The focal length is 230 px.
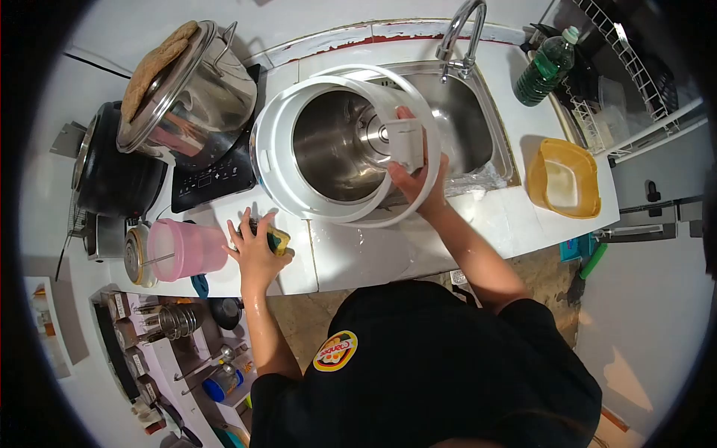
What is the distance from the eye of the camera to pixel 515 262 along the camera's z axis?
120.3 centimetres

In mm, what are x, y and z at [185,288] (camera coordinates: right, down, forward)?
(-798, 301, 729)

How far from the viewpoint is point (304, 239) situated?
1.457 feet

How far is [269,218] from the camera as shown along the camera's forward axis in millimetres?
411

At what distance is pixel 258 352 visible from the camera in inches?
12.24

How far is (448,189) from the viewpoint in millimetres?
426

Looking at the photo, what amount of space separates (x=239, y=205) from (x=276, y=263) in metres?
0.196

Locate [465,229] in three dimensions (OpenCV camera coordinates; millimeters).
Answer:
(135, 14, 299)

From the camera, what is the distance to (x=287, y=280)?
437mm

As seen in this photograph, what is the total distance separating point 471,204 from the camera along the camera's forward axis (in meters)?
0.421

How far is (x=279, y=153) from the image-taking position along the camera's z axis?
0.348m

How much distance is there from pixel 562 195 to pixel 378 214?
43.6 cm

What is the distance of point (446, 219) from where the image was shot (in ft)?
0.989

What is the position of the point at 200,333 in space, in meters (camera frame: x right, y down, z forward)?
(-0.896, 0.606, 0.862)

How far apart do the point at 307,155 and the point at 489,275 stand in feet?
1.192

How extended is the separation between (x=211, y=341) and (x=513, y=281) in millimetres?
1604

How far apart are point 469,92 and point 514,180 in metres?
0.254

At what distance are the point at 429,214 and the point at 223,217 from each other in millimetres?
454
